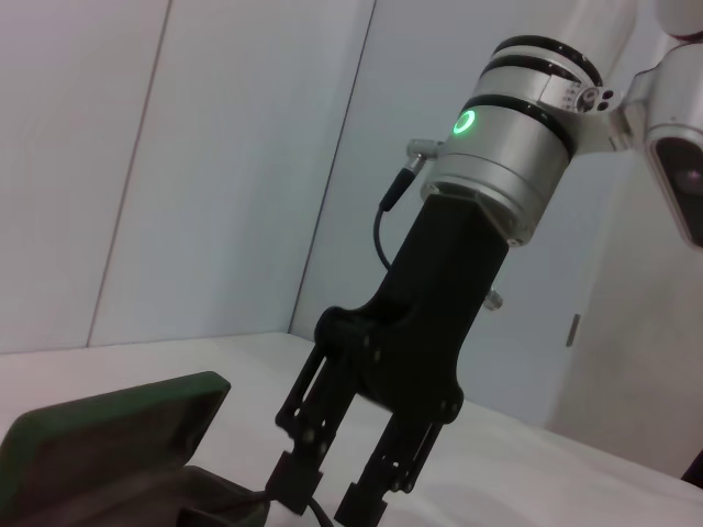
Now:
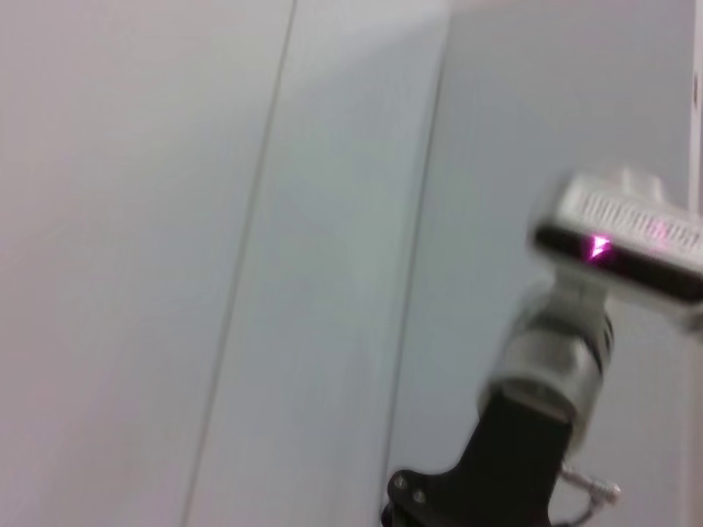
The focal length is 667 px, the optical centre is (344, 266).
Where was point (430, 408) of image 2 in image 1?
[381, 125]
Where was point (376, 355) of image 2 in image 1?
[333, 62]
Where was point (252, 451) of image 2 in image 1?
[197, 137]
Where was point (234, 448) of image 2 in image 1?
[179, 130]
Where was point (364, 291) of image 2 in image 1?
out of view
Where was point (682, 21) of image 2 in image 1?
out of view
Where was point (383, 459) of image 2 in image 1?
[330, 169]
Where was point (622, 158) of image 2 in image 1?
out of view
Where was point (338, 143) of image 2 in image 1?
out of view
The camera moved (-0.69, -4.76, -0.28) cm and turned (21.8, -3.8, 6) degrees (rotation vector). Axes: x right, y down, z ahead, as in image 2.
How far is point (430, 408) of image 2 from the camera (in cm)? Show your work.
In image 1: (381, 125)
Lens distortion: small
With the camera's turn undone = (381, 125) rotated by (-21.8, 3.8, -6) degrees = (424, 376)
Parallax in y = 376 - 408 = -32 px
Pixels from centre = 376 - 266 = 110 px
Depth = (focal length × move down - pixels from centre × move ahead) / parallax = (667 × (-4.76) - 110 × (-0.28)) / (-32) = (-3174.92 - (-30.8)) / (-32) = -3144.12 / (-32) = 98.3 cm
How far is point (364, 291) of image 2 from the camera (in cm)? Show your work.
In image 1: out of view, so can't triangulate
Estimated depth ≈ 93.2 cm
